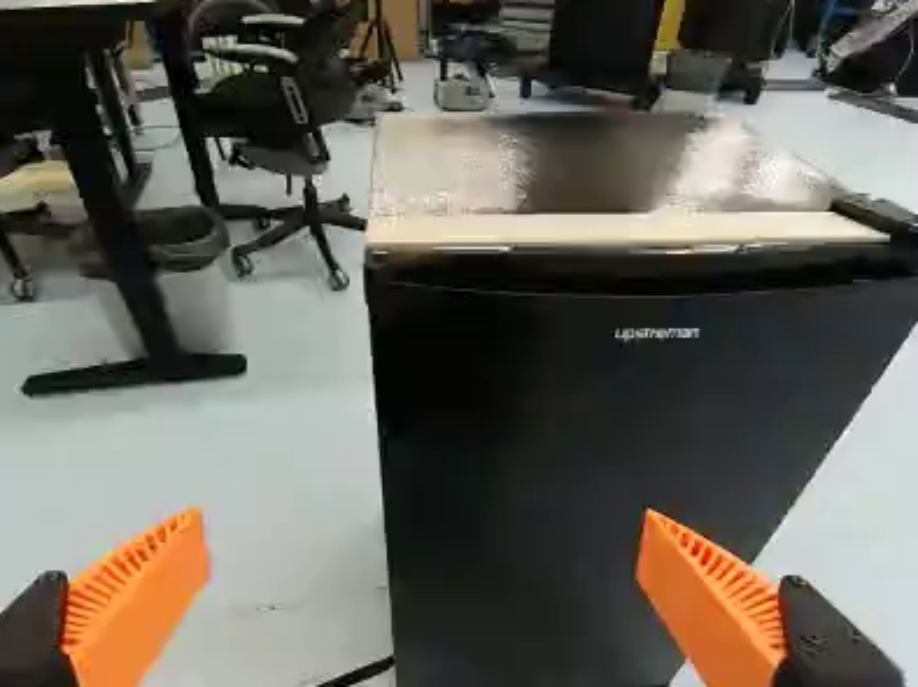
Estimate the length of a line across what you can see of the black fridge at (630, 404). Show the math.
True size ≈ 45.1 cm
Edges: (378, 409), (862, 400)
Apparent size = √((862 − 378)² + (409 − 400)²) = 484 px
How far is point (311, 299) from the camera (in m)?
1.853
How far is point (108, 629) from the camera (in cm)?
12.5
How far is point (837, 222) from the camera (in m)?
0.465
